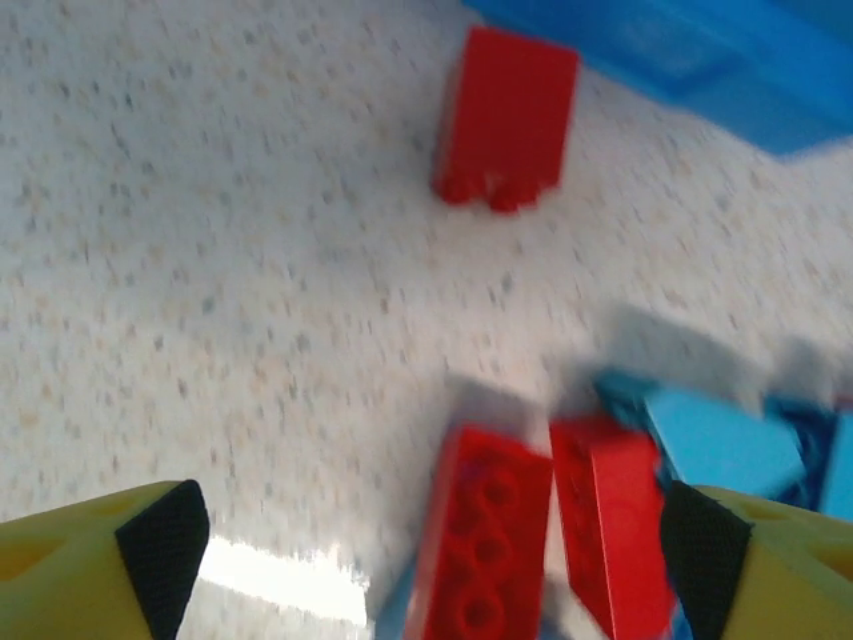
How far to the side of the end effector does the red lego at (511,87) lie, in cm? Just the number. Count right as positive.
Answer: 2.0
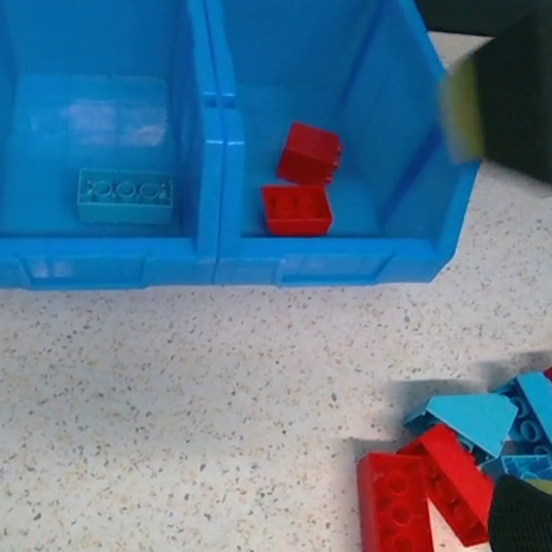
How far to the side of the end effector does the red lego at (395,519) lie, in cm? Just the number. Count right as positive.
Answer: 8.8
